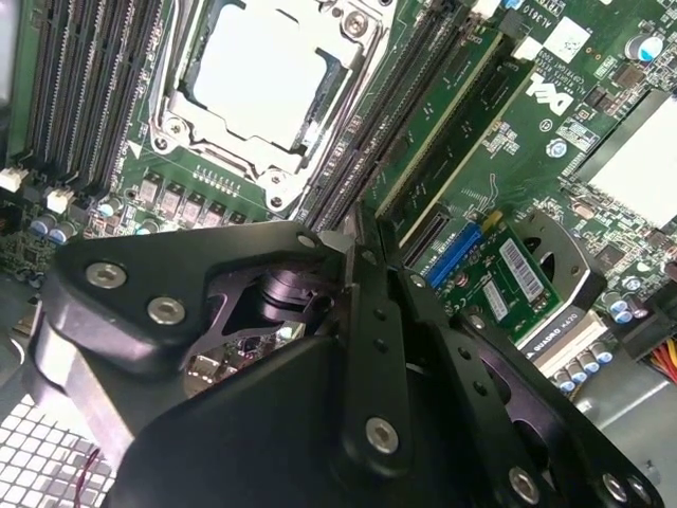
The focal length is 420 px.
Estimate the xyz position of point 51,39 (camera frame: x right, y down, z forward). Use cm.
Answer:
(-11.1, -8.2, 16.1)

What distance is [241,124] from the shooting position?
0.560 ft

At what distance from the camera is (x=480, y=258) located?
181 mm

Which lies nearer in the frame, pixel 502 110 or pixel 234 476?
pixel 234 476

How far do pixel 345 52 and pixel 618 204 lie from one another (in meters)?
0.140

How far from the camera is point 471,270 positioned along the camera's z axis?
184mm

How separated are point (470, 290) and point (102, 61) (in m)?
0.176

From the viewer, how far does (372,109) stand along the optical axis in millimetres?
170

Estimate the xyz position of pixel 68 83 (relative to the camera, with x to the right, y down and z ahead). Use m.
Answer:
(-0.110, -0.068, 0.169)

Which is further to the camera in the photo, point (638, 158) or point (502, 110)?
point (638, 158)

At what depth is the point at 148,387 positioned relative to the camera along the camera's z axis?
69mm

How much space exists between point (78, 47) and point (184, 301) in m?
0.144

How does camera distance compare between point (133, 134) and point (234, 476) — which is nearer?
point (234, 476)

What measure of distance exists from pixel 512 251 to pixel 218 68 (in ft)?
0.438

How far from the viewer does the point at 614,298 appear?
21.2 centimetres

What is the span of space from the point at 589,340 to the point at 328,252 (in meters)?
0.164

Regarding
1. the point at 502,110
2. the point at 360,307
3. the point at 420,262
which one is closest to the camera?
the point at 360,307

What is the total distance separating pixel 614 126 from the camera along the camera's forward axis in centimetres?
17.1

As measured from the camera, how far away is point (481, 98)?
0.156 m

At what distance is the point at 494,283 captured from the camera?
165 millimetres

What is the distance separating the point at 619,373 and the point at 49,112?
1.026 ft

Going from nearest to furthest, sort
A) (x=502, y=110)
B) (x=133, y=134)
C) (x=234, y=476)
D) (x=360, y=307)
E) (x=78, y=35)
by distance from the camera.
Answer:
(x=234, y=476)
(x=360, y=307)
(x=502, y=110)
(x=78, y=35)
(x=133, y=134)

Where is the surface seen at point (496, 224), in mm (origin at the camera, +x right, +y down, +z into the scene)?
(70, -11, 182)
